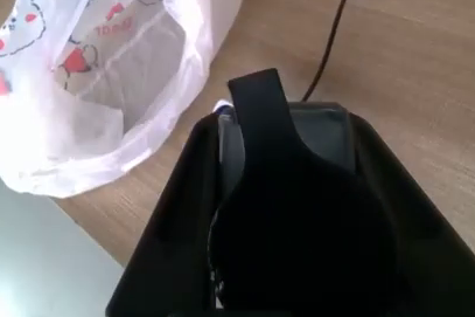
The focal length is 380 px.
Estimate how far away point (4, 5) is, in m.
0.633
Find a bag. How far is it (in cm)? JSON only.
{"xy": [111, 35], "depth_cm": 50.1}
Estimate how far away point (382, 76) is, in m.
0.360
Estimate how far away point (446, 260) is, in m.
0.073
